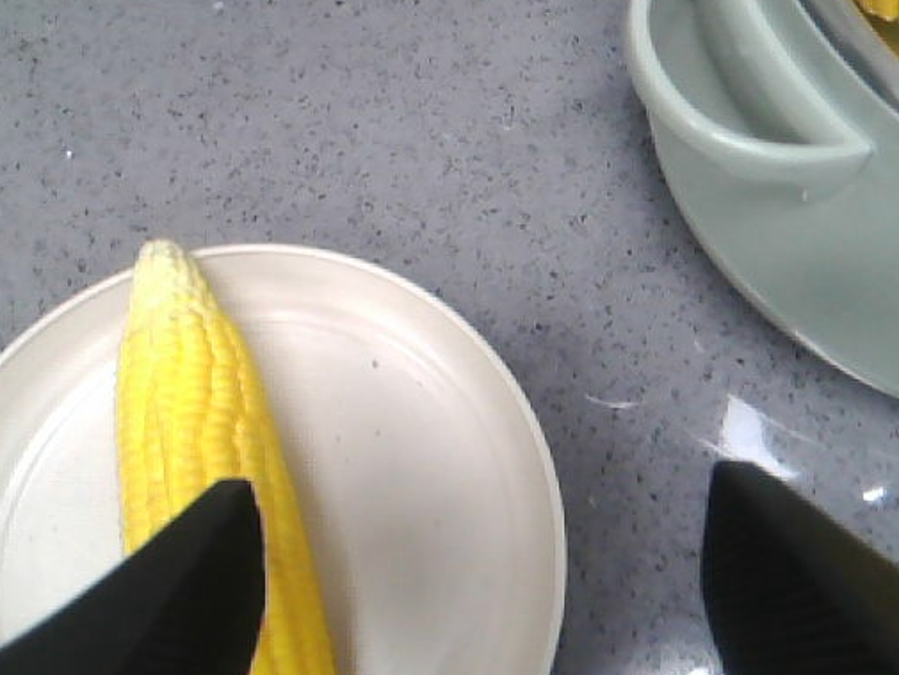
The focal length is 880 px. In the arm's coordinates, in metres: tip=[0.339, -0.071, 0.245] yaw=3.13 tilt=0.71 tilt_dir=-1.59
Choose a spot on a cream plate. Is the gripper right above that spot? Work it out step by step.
Cream plate: pixel (417, 451)
Spot straight below the gripper: (471, 578)
Error right in the picture ≈ -0.017 m
Error up in the picture ≈ 0.039 m
Picture right, in the arm's axes = (cos(yaw), sin(yaw)) = (cos(3.13), sin(3.13)) = (-1.000, 0.012)
Picture up, in the arm's axes = (-sin(yaw), cos(yaw)) = (-0.012, -1.000)
Move = error right × picture right + error up × picture up = -0.017 × (-1.000, 0.012) + 0.039 × (-0.012, -1.000) = (0.017, -0.039) m
Target = tip + move = (0.339, -0.071) + (0.017, -0.039) = (0.356, -0.110) m
Distance to move = √(0.017² + (-0.039)²) = 0.043 m
Lined up (within 0.02 m)? 0.043 ≥ 0.02, so no
